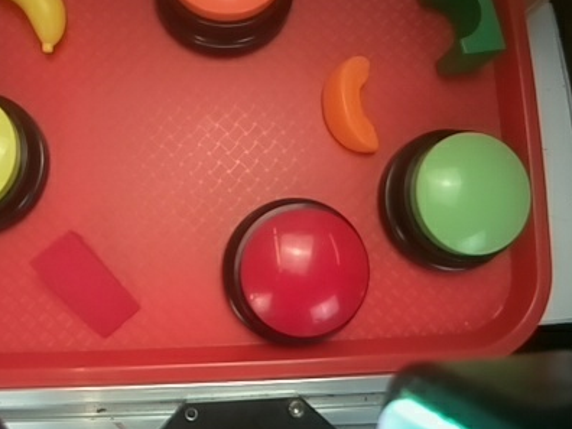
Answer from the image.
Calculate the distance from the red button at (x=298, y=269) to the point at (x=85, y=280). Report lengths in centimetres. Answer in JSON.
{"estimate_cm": 12.2}
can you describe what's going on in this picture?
a red tray is seen from above with several round, dome-topped buttons on black bases and a few small colorful objects scattered between them. there's a metal rail with a black bracket along the bottom, and a blurry dark object with a teal glow pokes in at the lower right.
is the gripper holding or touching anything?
no, it doesn't look like anything is being held or touched.
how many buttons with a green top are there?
just one
